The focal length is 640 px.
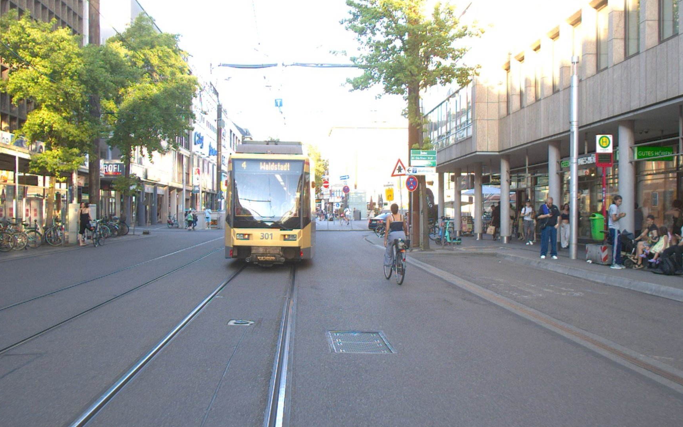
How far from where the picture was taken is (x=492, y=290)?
13.4 m

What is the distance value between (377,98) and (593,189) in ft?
46.0

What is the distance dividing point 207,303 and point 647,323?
6.83m

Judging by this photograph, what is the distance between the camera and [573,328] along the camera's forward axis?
29.7 feet

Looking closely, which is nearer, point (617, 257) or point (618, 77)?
point (617, 257)

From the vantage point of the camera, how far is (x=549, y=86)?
75.5ft

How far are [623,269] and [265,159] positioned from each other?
9.22 metres

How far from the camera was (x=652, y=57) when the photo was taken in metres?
16.0

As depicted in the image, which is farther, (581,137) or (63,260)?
(581,137)

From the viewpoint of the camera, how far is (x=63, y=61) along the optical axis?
2299cm

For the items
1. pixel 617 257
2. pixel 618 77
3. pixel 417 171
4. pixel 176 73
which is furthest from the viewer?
pixel 176 73

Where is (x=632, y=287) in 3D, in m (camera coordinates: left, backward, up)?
(-5.97, -13.20, -1.45)

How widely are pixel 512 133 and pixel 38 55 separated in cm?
1890

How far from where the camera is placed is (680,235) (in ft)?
49.2

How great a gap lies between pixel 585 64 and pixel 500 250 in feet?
22.5

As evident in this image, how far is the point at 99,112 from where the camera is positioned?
2995 cm

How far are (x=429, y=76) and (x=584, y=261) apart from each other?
10707mm

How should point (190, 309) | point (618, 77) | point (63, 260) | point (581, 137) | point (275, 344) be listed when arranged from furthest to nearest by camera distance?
point (581, 137) > point (63, 260) > point (618, 77) > point (190, 309) > point (275, 344)

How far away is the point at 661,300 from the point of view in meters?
11.4

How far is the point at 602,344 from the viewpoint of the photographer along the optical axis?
7965mm

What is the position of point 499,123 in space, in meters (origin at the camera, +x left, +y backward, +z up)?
(-6.94, -28.16, 3.78)

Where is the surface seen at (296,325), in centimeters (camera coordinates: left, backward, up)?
(62, -878, -146)

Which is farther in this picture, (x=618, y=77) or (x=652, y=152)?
(x=652, y=152)
